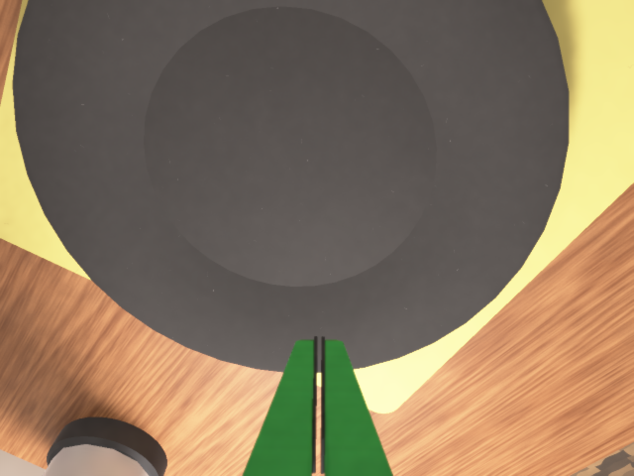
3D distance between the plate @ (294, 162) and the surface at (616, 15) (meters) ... 0.155
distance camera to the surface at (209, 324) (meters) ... 0.283
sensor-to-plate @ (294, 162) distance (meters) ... 0.238
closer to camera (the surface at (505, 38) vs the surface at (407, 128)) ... surface at (505, 38)
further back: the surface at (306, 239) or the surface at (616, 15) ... surface at (306, 239)
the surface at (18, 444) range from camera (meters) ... 0.387
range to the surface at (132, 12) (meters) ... 0.201
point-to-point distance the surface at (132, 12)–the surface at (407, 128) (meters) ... 0.133
